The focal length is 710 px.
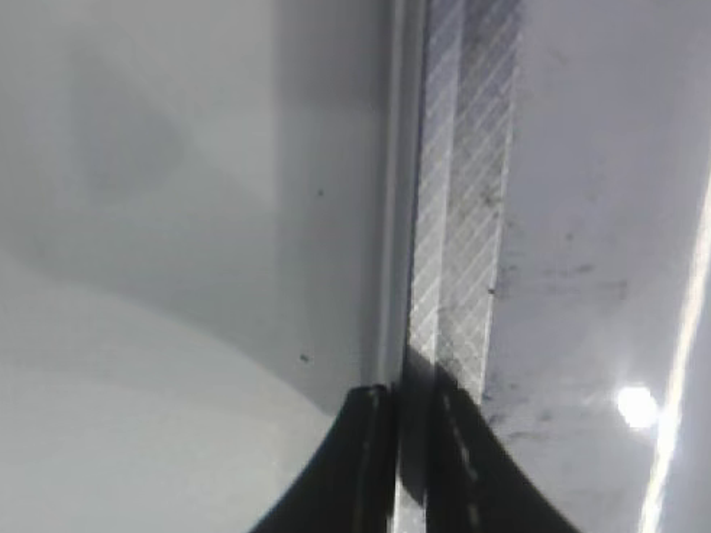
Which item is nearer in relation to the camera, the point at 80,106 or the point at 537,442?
the point at 80,106

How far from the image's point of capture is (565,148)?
0.115 meters

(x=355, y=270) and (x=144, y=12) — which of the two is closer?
(x=144, y=12)

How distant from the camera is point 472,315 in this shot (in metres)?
0.121

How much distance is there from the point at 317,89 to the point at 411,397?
0.053 meters

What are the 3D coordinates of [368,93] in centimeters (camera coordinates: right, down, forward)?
(0.2, -2.7, 11.2)

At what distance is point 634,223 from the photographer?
124 millimetres

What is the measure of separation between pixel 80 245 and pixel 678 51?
0.099 m

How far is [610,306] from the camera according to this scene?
128 millimetres

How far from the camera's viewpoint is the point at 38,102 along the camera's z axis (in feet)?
0.330

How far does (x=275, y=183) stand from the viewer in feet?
0.373

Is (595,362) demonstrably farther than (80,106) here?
Yes

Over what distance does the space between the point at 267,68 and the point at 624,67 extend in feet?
0.186

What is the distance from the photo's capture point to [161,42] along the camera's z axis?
0.102 metres

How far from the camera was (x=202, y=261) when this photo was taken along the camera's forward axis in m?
0.116

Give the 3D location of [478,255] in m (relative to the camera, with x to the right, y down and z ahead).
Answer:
(0.020, -0.002, 0.117)

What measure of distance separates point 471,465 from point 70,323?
0.214 feet

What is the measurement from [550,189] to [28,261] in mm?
82

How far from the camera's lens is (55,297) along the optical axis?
0.366 feet

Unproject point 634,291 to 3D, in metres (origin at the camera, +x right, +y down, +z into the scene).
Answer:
(0.051, 0.005, 0.129)

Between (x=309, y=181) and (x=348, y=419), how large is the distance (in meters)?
0.038
